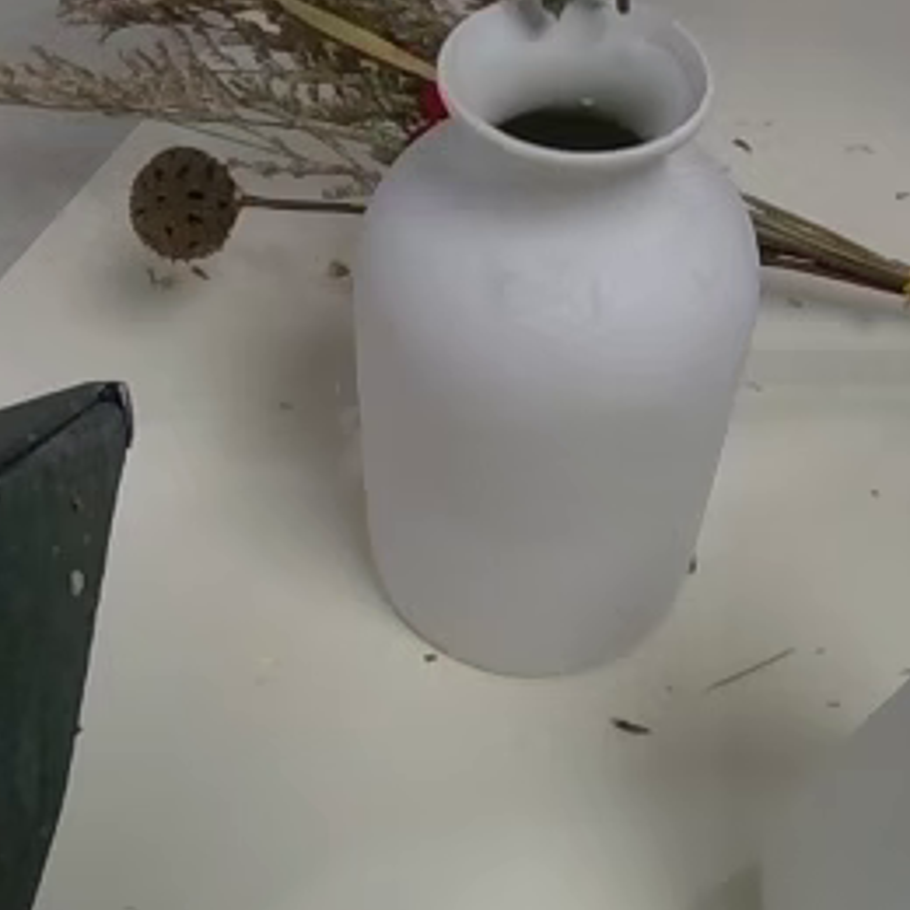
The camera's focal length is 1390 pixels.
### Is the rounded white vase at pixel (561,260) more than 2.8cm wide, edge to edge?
yes

